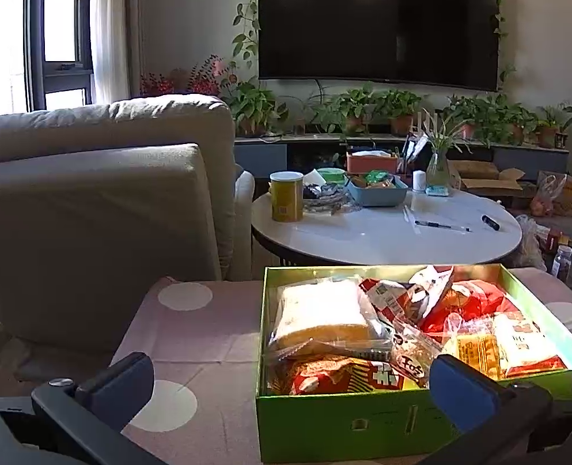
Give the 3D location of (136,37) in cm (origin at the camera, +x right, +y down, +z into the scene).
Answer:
(-84.6, -111.8, 218.1)

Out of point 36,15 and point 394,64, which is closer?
point 36,15

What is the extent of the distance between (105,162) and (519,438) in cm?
58.8

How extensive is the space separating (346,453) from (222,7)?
8.398 feet

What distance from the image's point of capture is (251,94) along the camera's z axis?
92.86 inches

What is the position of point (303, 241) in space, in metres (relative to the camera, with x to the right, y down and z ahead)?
(0.040, 0.020, 0.964)

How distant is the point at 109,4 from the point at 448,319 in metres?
2.31

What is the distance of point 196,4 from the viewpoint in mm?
2288

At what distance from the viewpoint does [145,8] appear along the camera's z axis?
226.8 centimetres

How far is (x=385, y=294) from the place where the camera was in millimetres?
368

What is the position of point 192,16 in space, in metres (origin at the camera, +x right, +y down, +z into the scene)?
(-0.556, -1.298, 2.314)

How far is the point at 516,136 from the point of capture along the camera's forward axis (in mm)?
2467

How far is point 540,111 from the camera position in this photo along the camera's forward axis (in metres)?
2.57

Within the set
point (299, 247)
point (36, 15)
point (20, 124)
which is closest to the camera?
point (20, 124)

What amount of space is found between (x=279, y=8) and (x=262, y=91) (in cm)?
53.4

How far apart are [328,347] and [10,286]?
65.9cm

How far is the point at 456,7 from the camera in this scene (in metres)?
2.32

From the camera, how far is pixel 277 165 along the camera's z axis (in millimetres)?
2448

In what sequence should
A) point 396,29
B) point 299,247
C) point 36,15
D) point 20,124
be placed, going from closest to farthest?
1. point 20,124
2. point 299,247
3. point 36,15
4. point 396,29

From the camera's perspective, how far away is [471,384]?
10.5cm

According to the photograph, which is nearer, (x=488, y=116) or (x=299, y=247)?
(x=299, y=247)

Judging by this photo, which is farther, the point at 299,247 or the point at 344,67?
the point at 344,67

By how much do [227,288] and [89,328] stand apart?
1.379 ft
